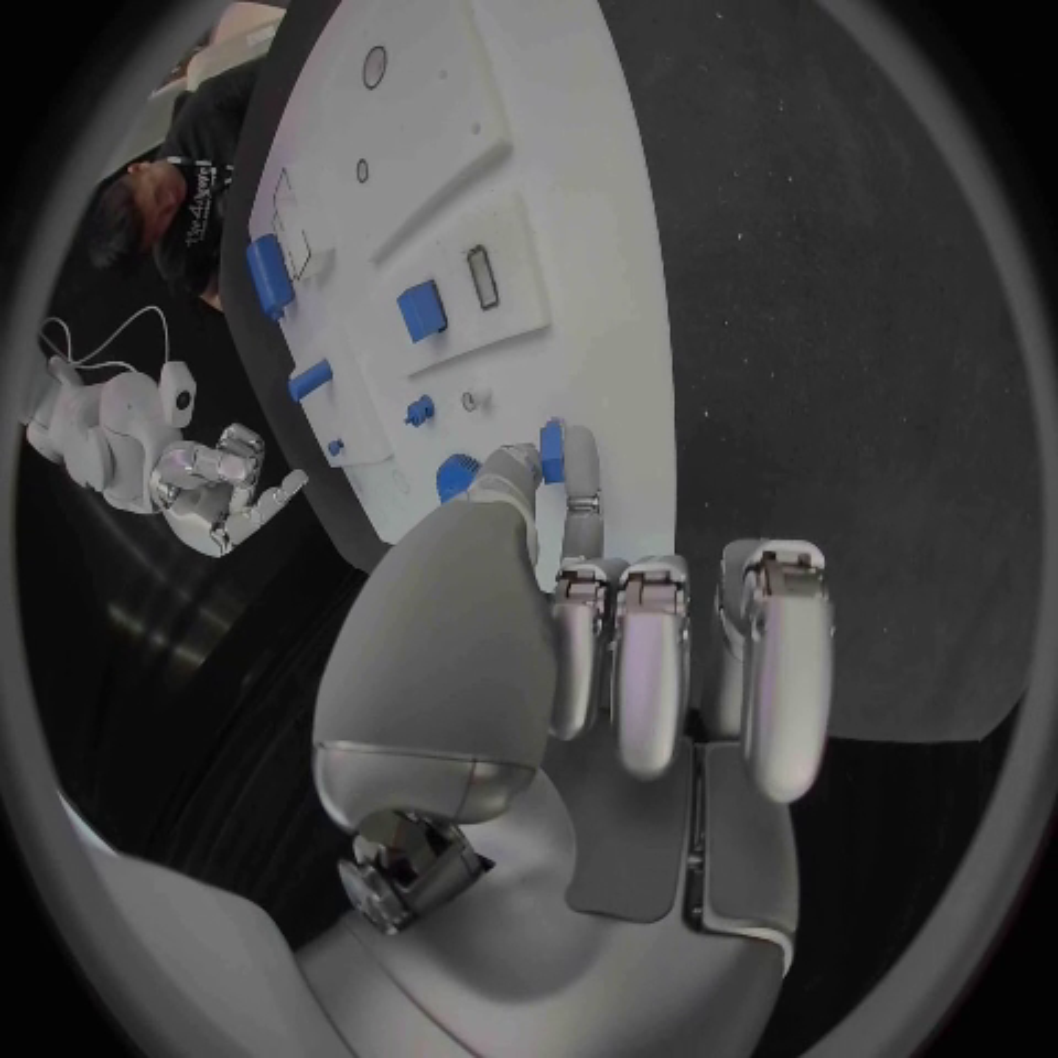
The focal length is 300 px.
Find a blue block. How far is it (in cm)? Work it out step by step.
Position in the image: (419, 307)
Opposite edges: (414, 286), (432, 334)
Size in the image = sqrt((432 - 414)**2 + (334 - 286)**2) = 51 px
Actual size ~ 2.3 cm
Depth = focal length * actual size / size in the image = 300 * 2.3 / 51 = 13.5 cm
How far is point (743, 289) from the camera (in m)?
0.087
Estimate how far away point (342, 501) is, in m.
0.412
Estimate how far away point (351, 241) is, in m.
0.147
